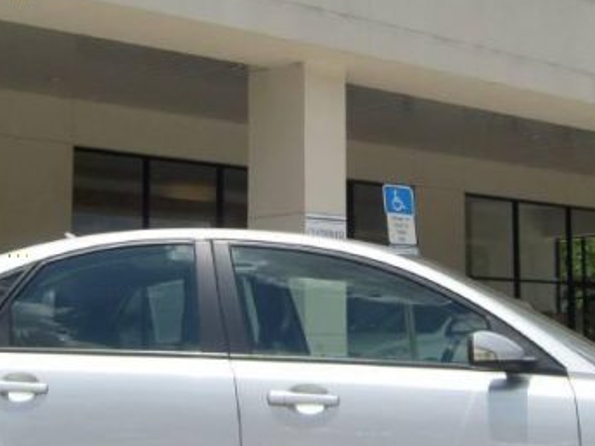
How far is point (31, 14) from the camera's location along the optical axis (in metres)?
11.5

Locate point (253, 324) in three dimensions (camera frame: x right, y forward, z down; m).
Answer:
(-0.18, 5.44, 0.40)

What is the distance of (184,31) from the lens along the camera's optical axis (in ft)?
39.9

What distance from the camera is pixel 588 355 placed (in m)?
5.42

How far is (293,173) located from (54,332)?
7.65m

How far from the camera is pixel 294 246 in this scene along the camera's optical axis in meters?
5.62

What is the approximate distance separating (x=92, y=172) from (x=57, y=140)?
79cm

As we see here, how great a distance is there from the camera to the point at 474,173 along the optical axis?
22551 mm

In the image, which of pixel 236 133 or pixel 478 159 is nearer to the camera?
pixel 236 133

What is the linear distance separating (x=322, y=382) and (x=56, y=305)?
1.17 meters

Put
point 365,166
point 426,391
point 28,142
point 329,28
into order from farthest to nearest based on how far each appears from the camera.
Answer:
point 365,166 → point 28,142 → point 329,28 → point 426,391

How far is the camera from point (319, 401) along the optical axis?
5.18 meters

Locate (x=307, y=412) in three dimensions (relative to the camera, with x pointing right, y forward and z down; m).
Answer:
(0.04, 5.17, 0.72)

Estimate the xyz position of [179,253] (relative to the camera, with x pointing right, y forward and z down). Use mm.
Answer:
(-487, 5606, 123)

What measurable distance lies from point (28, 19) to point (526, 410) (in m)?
7.71

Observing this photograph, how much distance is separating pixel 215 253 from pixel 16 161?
38.1 ft

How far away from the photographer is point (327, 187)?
13.2 metres

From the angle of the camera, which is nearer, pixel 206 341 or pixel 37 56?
pixel 206 341

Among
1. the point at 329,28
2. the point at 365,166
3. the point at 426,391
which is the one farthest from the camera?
the point at 365,166

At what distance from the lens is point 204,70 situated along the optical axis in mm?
14961

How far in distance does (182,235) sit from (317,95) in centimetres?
771

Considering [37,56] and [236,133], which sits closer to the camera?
[37,56]

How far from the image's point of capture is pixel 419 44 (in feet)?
44.3
